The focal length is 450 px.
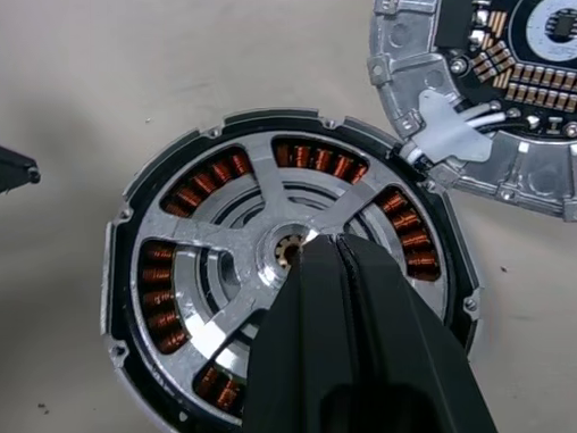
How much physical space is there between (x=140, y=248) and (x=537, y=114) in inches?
4.12

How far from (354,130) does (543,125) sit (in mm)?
48

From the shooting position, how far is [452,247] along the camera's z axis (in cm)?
11.8

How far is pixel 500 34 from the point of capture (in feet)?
0.360

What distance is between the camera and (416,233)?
122 mm

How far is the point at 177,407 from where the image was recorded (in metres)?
0.097

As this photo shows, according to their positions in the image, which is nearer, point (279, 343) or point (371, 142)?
point (279, 343)

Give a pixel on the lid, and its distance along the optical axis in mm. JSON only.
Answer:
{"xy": [412, 18], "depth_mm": 114}

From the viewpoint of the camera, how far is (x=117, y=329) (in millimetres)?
102

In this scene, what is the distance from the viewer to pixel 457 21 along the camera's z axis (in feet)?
0.366

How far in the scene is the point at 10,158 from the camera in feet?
0.363

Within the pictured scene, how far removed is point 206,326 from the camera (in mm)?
105

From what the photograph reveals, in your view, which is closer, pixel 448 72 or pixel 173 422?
pixel 173 422

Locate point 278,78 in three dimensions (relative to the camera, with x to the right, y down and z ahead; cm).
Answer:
(-0.4, -5.3, 17.2)

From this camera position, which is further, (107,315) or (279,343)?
(107,315)

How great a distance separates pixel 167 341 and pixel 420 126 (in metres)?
0.085

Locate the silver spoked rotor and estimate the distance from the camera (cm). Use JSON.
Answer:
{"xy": [209, 250], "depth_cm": 11.4}

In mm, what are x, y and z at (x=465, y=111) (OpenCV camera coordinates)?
(46, -27, 116)

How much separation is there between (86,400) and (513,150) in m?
0.129
